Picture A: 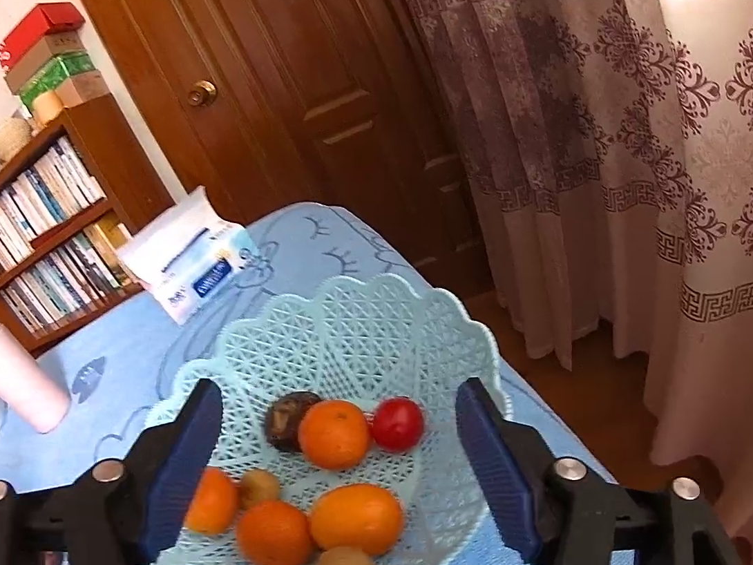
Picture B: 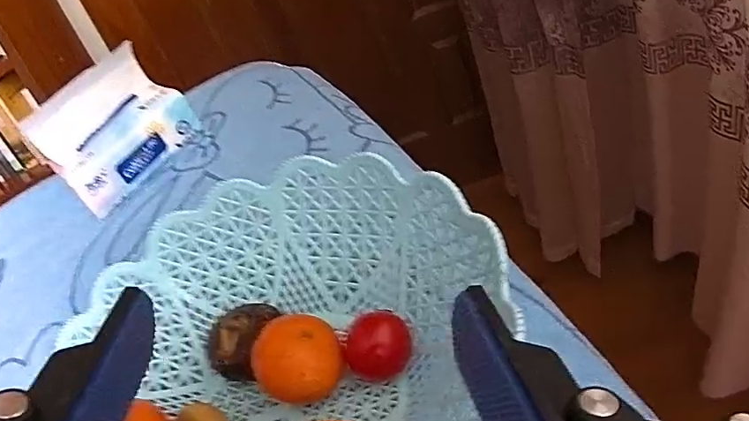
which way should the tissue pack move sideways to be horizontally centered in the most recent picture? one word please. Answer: Right.
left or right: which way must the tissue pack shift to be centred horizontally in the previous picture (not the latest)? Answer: Right.
